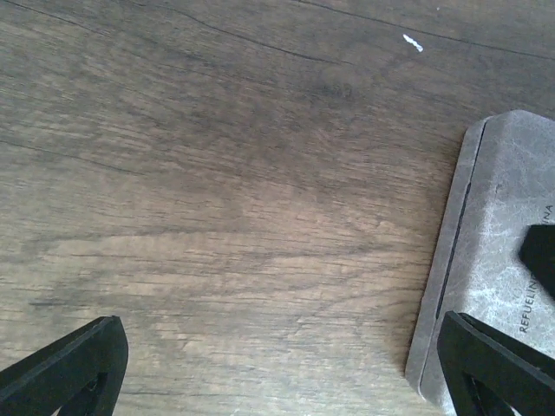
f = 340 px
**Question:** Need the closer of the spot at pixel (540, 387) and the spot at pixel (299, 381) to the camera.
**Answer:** spot at pixel (540, 387)

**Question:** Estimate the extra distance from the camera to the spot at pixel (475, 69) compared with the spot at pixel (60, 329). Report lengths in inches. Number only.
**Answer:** 1.6

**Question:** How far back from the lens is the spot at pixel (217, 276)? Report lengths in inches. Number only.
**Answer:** 7.2

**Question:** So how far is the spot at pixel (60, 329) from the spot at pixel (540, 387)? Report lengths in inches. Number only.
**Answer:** 7.6

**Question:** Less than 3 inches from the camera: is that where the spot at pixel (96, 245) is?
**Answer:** no

